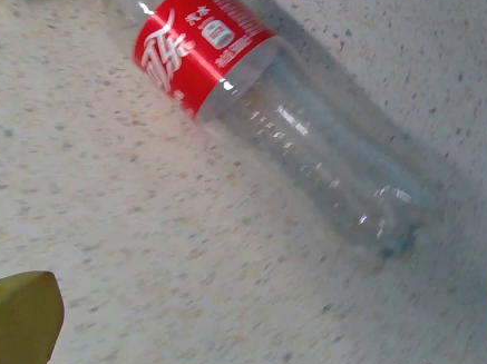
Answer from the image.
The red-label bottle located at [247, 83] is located 126 mm from the end effector's fingertips.
